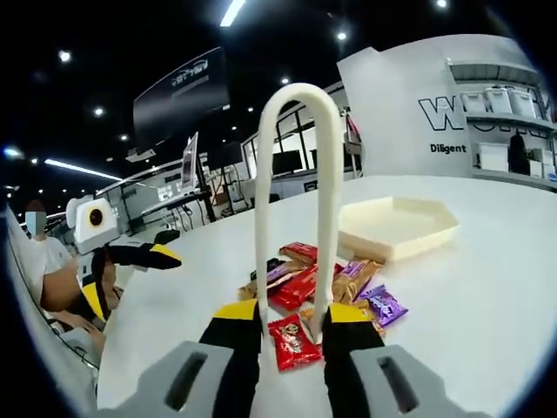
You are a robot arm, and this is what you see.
farther target (the snacks at 348,280, the red packet at 291,340)	the snacks
the spot at pixel 311,141 depth	4.0 metres
the spot at pixel 298,114 depth value	3.9 metres
the spot at pixel 296,115 observed depth	4.0 metres
front-most of the spot at pixel 350,293, the spot at pixel 356,91	the spot at pixel 350,293
